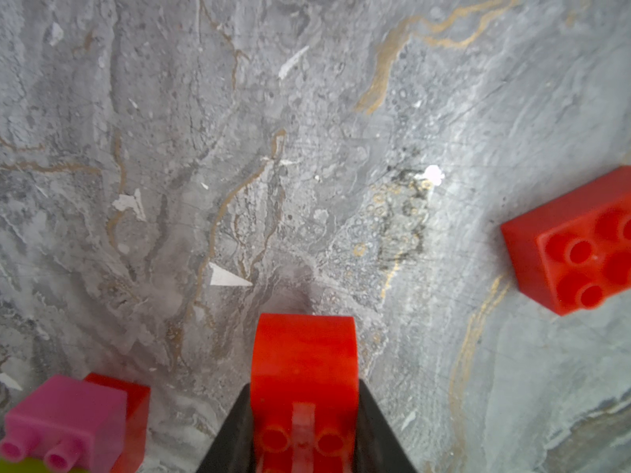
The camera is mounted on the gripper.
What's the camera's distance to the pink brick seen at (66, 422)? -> 9 cm
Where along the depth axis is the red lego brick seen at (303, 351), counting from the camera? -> 8 cm
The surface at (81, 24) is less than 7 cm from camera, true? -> No
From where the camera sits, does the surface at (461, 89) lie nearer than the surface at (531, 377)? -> Yes
